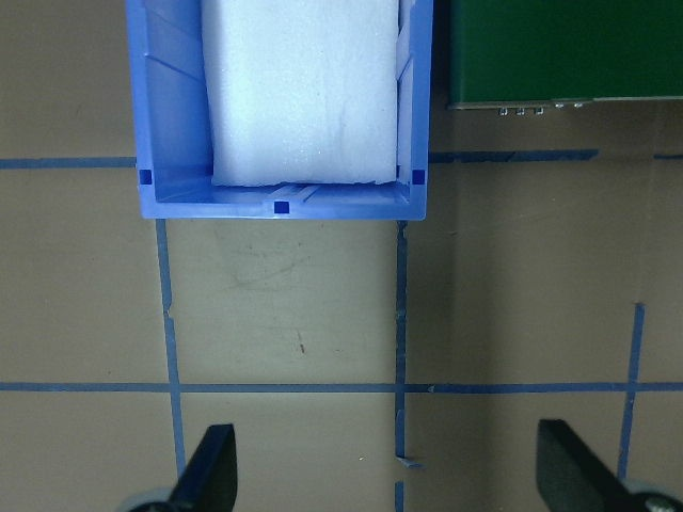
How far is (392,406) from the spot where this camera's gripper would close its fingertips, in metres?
0.38

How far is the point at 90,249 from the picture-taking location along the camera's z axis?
1.641 ft

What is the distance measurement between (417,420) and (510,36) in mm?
378

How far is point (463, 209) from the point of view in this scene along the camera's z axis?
482 mm

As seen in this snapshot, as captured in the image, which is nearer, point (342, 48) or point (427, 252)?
point (342, 48)

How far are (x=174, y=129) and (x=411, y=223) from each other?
232 millimetres

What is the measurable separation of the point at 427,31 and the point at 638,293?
34.9cm

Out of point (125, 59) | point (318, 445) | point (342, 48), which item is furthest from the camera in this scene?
point (318, 445)

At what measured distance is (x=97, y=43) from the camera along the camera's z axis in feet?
1.51

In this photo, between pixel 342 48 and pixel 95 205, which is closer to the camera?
pixel 342 48

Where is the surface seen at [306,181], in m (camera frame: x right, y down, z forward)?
(-0.034, -0.069, 0.447)

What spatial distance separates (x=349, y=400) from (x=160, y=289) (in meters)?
0.23

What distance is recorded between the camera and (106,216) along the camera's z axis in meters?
0.49

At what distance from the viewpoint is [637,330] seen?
0.50 metres

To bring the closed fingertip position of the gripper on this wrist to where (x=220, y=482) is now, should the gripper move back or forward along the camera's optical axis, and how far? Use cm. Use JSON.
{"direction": "back", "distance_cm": 3.1}

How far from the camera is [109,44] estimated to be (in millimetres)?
459

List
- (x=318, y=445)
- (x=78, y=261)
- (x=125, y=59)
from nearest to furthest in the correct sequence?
(x=125, y=59) < (x=78, y=261) < (x=318, y=445)

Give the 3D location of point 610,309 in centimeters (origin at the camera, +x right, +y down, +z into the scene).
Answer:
(26.9, 5.2, 49.8)

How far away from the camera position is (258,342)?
1.693ft

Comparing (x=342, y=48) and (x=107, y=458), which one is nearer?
(x=342, y=48)

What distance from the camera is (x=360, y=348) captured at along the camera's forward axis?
514 mm

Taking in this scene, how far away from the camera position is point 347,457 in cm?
54.0

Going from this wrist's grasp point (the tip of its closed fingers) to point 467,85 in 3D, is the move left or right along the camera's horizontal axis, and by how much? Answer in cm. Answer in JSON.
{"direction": "right", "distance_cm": 8.5}

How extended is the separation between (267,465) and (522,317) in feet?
1.04

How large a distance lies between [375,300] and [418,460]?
187 mm

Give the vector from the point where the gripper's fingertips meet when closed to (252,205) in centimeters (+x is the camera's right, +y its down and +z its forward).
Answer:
(-7.7, -9.4, 18.5)

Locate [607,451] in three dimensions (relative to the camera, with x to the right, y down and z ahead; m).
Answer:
(0.283, 0.208, 0.530)
